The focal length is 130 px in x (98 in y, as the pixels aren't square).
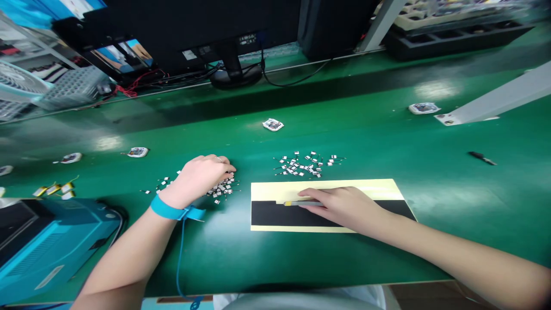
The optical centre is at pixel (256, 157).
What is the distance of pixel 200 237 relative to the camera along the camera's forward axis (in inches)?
9.58

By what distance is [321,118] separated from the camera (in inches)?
13.69

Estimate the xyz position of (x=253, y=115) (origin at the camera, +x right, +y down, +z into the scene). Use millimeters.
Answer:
(-8, -165, 396)

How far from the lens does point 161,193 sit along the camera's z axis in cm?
18.7

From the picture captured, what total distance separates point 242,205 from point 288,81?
19.97 inches

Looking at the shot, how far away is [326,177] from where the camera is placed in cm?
26.2

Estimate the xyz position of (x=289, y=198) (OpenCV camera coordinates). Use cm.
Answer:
(6.3, 10.1, 24.9)

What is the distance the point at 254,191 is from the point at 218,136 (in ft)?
0.72

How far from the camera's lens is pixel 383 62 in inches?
16.16

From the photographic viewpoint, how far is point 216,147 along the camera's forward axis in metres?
0.35

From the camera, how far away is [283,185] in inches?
10.48

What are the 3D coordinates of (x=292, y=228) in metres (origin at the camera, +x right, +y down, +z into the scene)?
(0.062, 0.160, 0.227)

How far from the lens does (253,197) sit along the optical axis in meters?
0.26

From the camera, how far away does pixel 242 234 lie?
0.766 ft

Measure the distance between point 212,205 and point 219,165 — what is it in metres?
0.12
